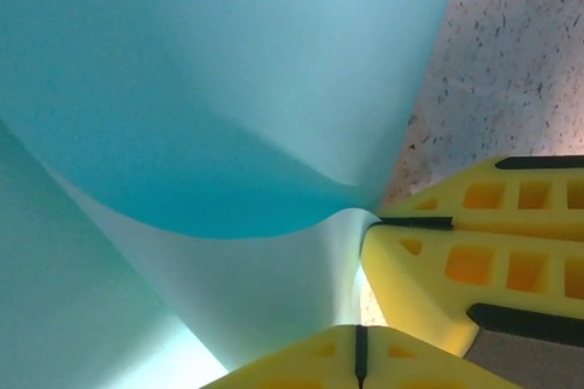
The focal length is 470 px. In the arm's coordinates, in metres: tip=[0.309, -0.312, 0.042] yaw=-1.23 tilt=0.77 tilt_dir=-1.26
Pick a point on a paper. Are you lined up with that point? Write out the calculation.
Paper: pixel (212, 71)
Spot straight below the gripper: (286, 287)
Gap right in the picture ≈ -0.007 m
Gap up in the picture ≈ 0.051 m
Picture right, in the arm's axes = (cos(yaw), sin(yaw)) = (cos(-1.23), sin(-1.23)) = (0.334, -0.942)
Picture up, in the arm's axes = (-sin(yaw), cos(yaw)) = (0.942, 0.334)
Move = gap right × picture right + gap up × picture up = -0.007 × (0.334, -0.942) + 0.051 × (0.942, 0.334) = (0.046, 0.024) m
Target = tip + move = (0.309, -0.312) + (0.046, 0.024) = (0.355, -0.288) m
Distance to move = √(0.046² + 0.024²) = 0.052 m
Lined up (within 0.02 m)? 0.052 ≥ 0.02, so no
